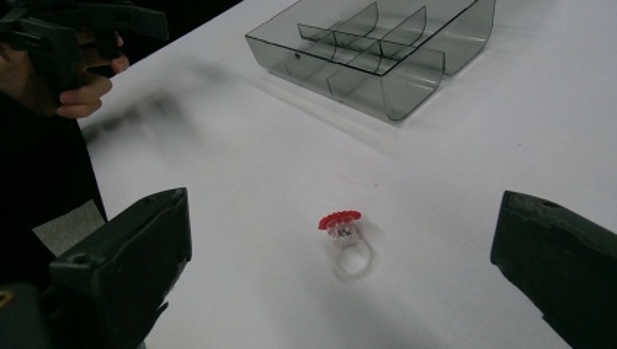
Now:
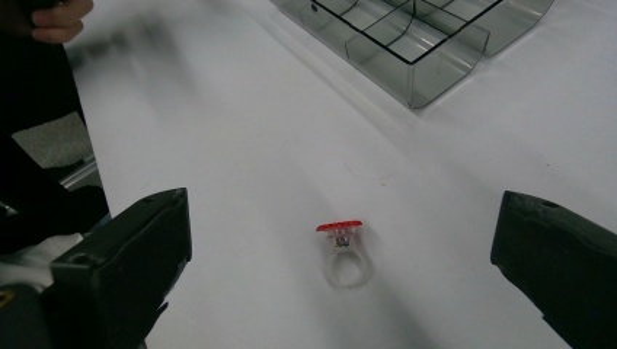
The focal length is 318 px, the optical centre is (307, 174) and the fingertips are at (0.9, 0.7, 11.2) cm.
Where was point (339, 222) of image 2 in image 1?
[339, 212]
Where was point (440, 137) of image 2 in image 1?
[421, 140]
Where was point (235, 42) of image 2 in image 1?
[233, 100]
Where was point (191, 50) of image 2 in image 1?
[195, 110]
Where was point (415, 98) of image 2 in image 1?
[393, 113]
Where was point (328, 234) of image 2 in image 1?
[329, 230]
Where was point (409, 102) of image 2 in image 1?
[389, 115]
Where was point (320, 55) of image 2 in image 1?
[308, 100]
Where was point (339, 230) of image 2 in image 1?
[340, 222]
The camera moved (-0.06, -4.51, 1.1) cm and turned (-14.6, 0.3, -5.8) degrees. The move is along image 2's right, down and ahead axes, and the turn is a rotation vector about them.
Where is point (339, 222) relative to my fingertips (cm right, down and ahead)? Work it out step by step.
Match in image 1: (339, 212)
Lens distortion: small
Without the rotation = (339, 212) rotated by (14.6, -0.3, 5.8) degrees = (337, 134)
Disparity in y = 134 − 222 = -88 px
Pixels from centre = 134 − 174 = -40 px
Depth = (focal length × move down − pixels from centre × move ahead) / disparity = (318 × (-4.51) − (-40) × 1.1) / (-88) = (-1434.18 − (-44)) / (-88) = -1390.18 / (-88) = 15.8 cm
Right of the camera = (x − centre x) × depth / focal length = (339 − 307) × 15.8 / 318 = 1.6 cm
Down from the camera = (y − centre y) × depth / focal length = (222 − 174) × 15.8 / 318 = 2.4 cm
Offset = (right, down, depth) − fingertips = (1.6, 2.4, 15.8) − (0.9, 0.7, 11.2) = (0.7, 1.7, 4.6) cm
Between the fingers? no
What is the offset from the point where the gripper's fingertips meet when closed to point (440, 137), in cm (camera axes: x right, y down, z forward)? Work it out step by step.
Match in image 1: (421, 140)
Lens distortion: small
Without the rotation = (421, 140) rotated by (14.6, -0.3, 5.8) degrees = (433, 67)
Disparity in y = 67 − 137 = -70 px
Pixels from centre = 67 − 174 = -107 px
Depth = (focal length × move down − pixels from centre × move ahead) / disparity = (318 × (-4.51) − (-107) × 1.1) / (-70) = (-1434.18 − (-117.7)) / (-70) = -1316.48 / (-70) = 18.8 cm
Right of the camera = (x − centre x) × depth / focal length = (440 − 307) × 18.8 / 318 = 7.9 cm
Down from the camera = (y − centre y) × depth / focal length = (137 − 174) × 18.8 / 318 = -2.2 cm
Offset = (right, down, depth) − fingertips = (7.9, -2.2, 18.8) − (0.9, 0.7, 11.2) = (7.0, -2.9, 7.6) cm
Between the fingers? no
